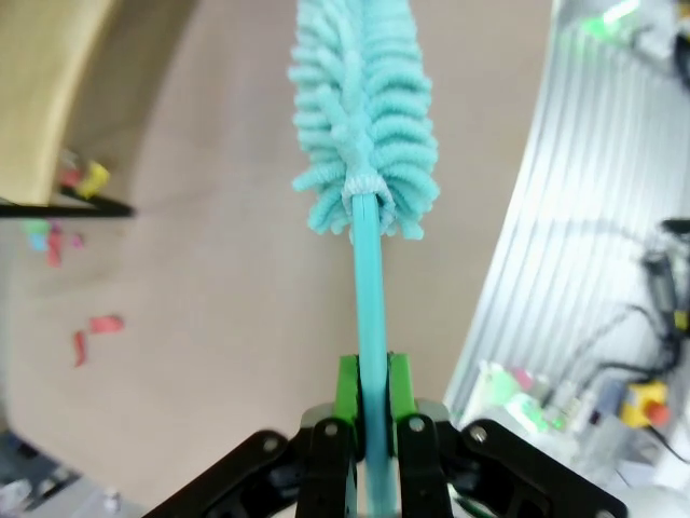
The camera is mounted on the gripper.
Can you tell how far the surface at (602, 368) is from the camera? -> In camera coordinates, the surface at (602, 368) has a depth of 561 millimeters.
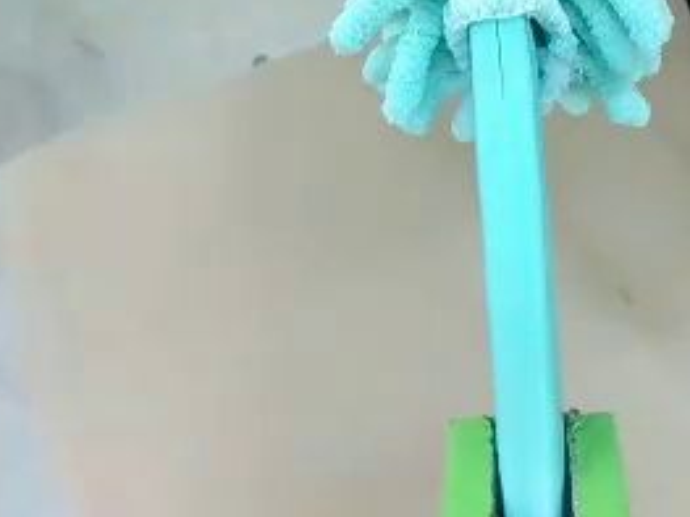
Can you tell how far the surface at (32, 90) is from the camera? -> In camera coordinates, the surface at (32, 90) has a depth of 1608 millimeters.
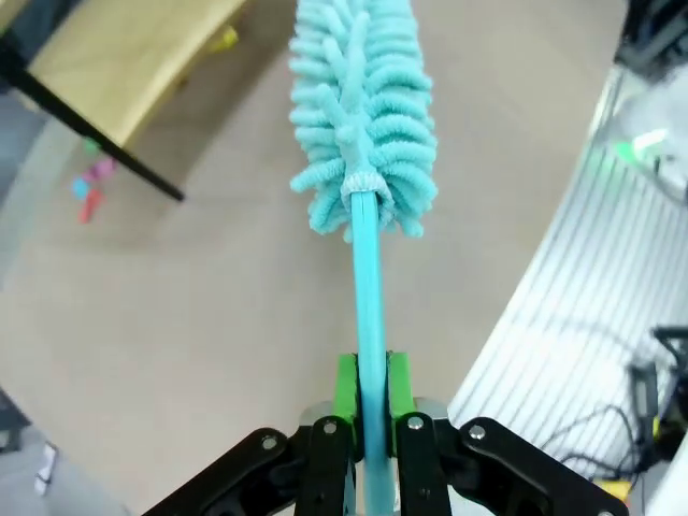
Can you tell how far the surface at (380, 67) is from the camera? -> In camera coordinates, the surface at (380, 67) has a depth of 141 millimeters.
